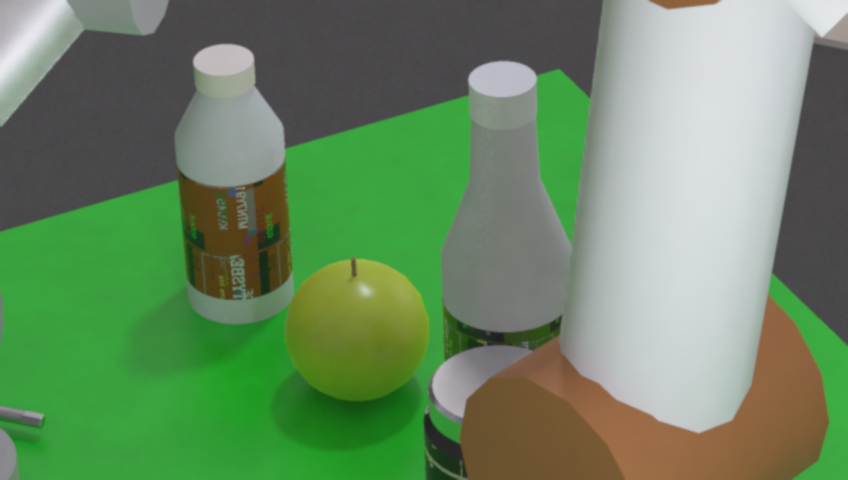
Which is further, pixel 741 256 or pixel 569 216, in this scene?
pixel 569 216

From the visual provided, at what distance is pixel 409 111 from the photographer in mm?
3530

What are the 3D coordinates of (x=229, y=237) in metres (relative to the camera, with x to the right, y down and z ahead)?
(-0.098, -0.001, 1.759)

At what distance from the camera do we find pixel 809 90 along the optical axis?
11.611 ft

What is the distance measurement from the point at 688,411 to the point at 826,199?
2018mm

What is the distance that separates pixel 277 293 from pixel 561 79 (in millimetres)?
270

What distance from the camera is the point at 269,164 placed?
1.746 m

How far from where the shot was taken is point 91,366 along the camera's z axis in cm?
176.3

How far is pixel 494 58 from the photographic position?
3.611m

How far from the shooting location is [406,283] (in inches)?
67.54

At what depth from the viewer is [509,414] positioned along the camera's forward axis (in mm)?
1404

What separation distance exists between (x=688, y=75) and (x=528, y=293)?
0.314 m

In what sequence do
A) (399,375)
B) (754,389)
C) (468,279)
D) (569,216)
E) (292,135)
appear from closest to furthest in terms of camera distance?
(754,389)
(468,279)
(399,375)
(569,216)
(292,135)

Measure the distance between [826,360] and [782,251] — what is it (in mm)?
1562

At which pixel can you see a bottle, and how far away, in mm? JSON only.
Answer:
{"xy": [233, 193], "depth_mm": 1744}

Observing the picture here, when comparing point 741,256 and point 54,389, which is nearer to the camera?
point 741,256

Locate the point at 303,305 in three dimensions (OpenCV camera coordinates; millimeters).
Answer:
(-59, 32, 1705)

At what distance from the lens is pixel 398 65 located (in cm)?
360.5
